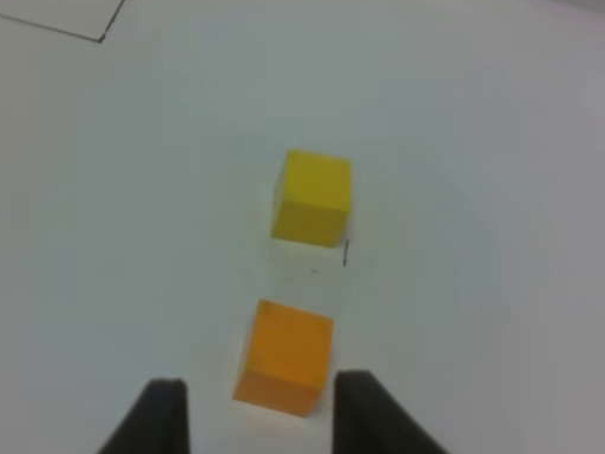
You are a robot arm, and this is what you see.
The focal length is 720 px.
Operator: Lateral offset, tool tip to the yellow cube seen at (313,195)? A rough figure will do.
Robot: right 5 cm
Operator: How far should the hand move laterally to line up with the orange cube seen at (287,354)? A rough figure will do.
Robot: right 3 cm
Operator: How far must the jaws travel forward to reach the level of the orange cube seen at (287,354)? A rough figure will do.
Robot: approximately 20 cm
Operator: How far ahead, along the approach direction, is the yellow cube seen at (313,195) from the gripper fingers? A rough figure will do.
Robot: approximately 29 cm
